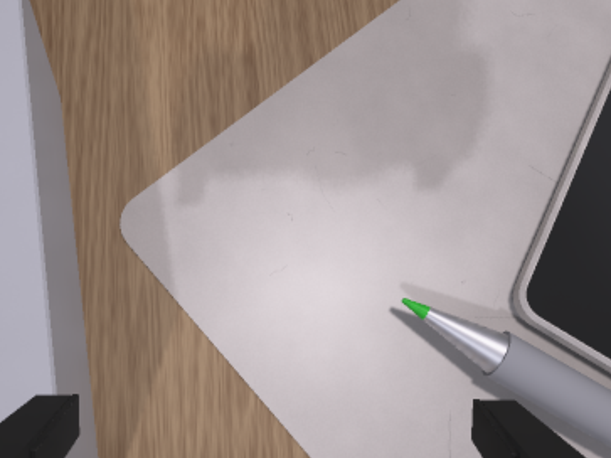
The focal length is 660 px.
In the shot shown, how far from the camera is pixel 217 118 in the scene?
26.1 centimetres

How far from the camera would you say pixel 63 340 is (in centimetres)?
17.0

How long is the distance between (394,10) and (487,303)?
0.135m

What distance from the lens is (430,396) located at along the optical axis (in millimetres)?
245

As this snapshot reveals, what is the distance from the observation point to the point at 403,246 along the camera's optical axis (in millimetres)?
260

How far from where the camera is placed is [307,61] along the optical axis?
0.909ft

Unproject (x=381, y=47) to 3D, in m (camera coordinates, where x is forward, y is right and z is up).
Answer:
(0.286, 0.033, 0.079)

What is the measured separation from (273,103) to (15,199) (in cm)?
13.2

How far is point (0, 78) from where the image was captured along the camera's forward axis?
0.166 meters

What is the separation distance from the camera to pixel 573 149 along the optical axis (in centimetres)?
29.0

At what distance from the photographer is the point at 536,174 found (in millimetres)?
282

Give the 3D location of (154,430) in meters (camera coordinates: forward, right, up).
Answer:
(0.224, -0.051, -0.068)
